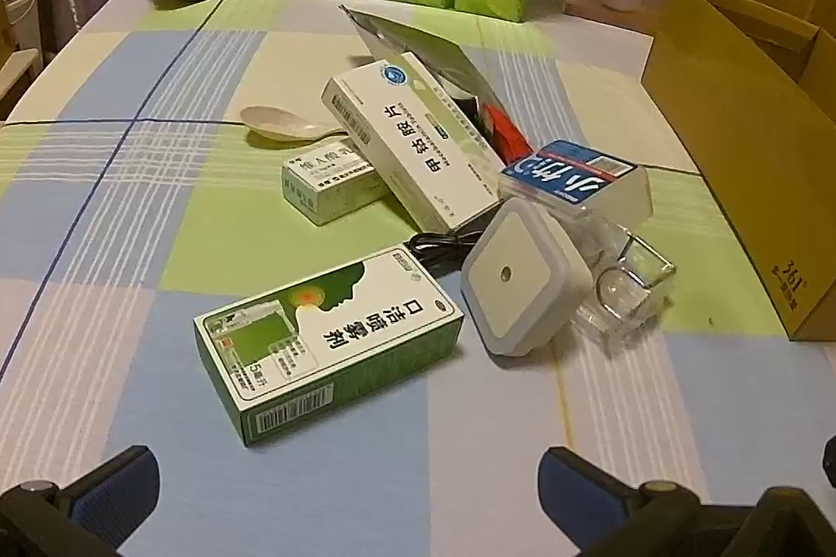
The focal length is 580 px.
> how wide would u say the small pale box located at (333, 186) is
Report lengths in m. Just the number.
0.054
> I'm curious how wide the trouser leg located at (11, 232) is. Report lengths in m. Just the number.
not in the image
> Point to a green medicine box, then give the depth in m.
(329, 346), 0.251 metres
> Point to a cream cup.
cream cup not found
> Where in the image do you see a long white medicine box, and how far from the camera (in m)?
(409, 144), 0.332 metres
